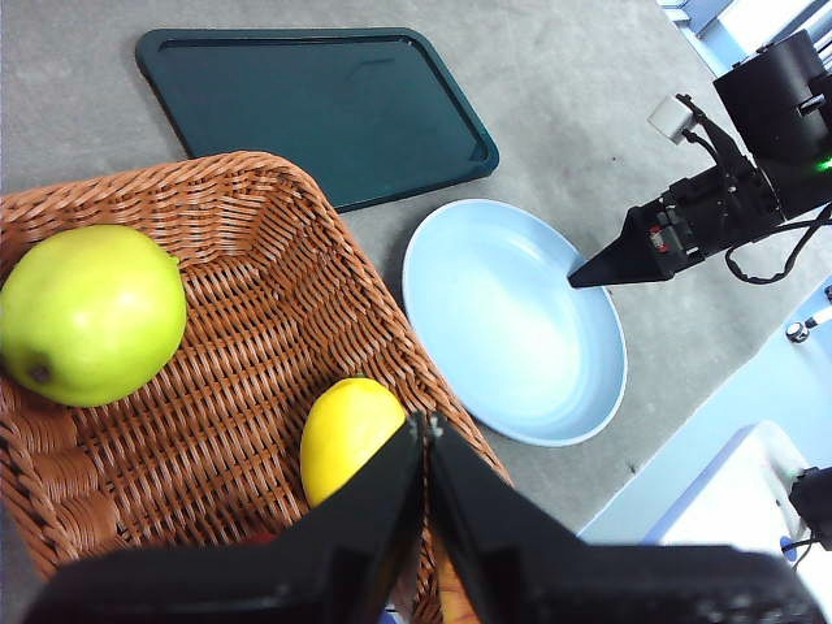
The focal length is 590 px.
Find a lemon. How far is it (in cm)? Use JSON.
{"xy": [349, 432], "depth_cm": 28.6}
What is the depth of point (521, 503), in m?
0.090
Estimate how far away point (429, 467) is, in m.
0.111
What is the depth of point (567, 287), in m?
0.510
